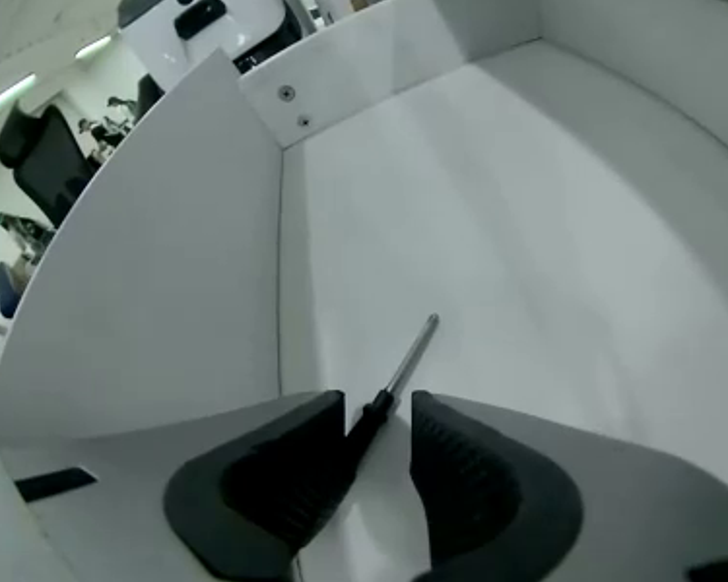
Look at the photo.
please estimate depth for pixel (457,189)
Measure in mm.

About 159 millimeters from the camera.

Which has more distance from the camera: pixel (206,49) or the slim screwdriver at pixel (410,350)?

Pixel (206,49), I'd say.

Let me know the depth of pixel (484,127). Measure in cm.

17.2 centimeters or so.

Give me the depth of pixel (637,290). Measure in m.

The depth is 0.096 meters.

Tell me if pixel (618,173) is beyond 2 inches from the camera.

Yes.

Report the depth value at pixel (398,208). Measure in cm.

Roughly 17.2 centimeters from the viewpoint.

